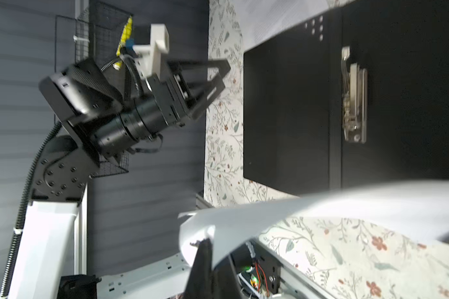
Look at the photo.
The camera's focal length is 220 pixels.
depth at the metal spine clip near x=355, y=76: 12.7 inches
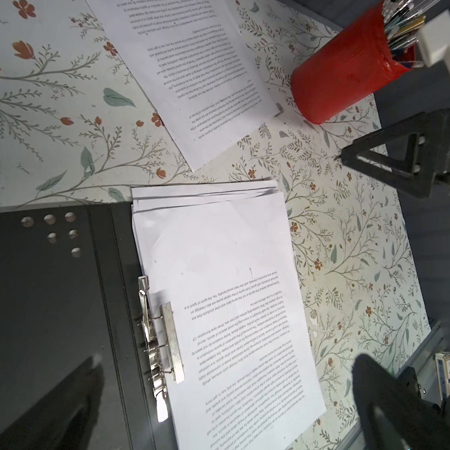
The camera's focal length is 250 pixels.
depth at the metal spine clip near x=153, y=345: 9.6 inches
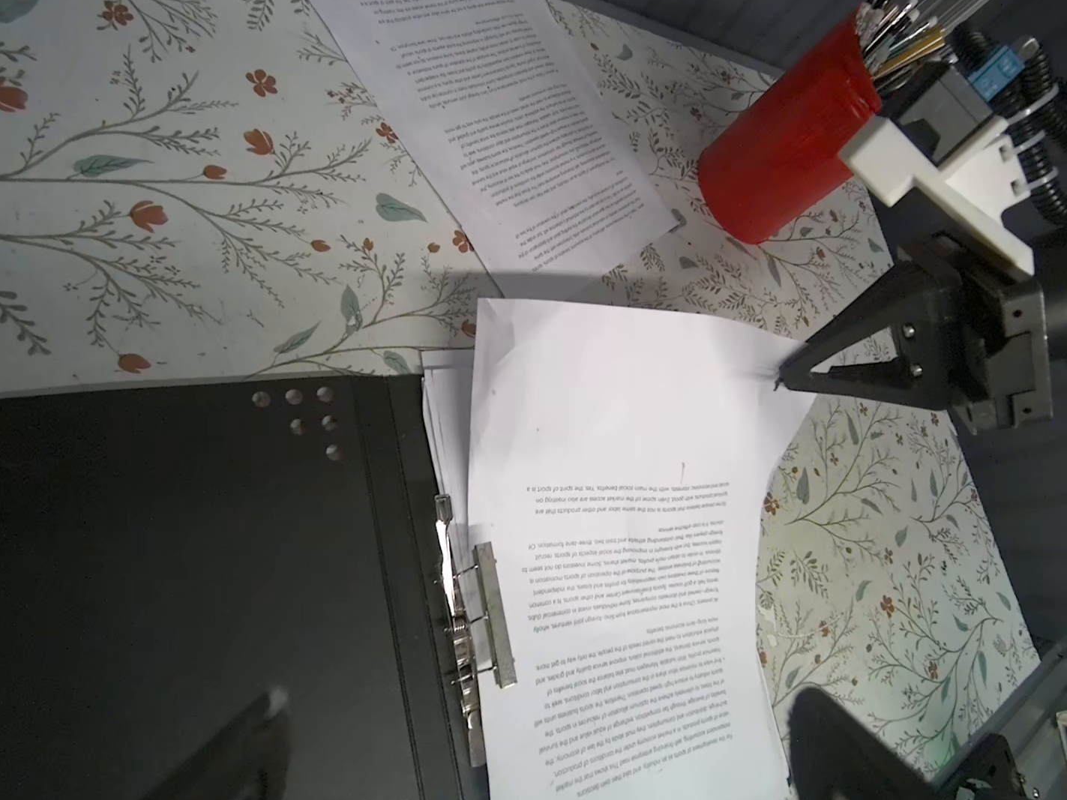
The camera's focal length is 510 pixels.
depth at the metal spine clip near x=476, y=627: 10.8 inches
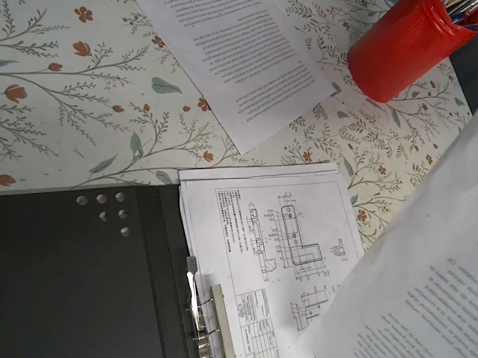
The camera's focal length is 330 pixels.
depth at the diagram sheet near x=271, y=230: 14.1 inches
